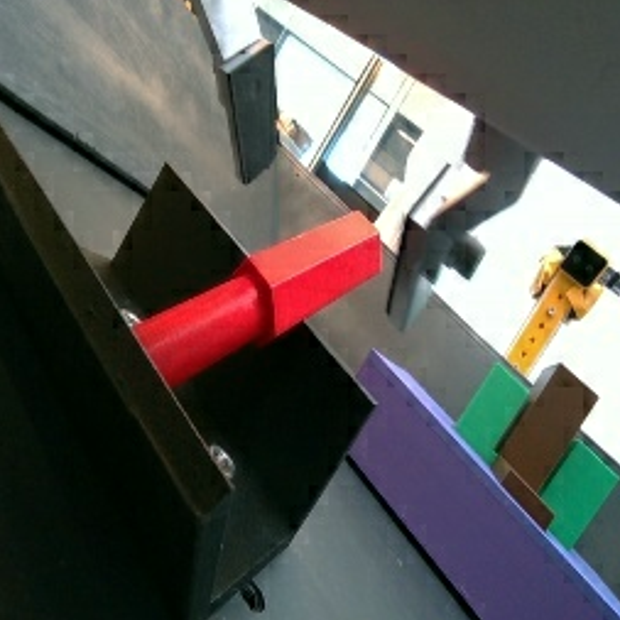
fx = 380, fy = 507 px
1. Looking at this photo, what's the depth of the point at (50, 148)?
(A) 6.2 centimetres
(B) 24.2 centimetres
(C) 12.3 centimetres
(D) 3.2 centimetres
(B) 24.2 centimetres
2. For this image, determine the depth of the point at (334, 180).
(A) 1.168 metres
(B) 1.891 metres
(B) 1.891 metres
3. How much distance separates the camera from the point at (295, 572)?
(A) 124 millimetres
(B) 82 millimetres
(A) 124 millimetres
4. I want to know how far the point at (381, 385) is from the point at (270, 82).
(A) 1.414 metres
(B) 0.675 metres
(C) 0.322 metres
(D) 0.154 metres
(D) 0.154 metres
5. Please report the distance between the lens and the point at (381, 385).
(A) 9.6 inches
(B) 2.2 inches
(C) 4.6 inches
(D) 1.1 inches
(A) 9.6 inches
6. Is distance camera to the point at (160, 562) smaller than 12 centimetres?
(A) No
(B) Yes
(B) Yes
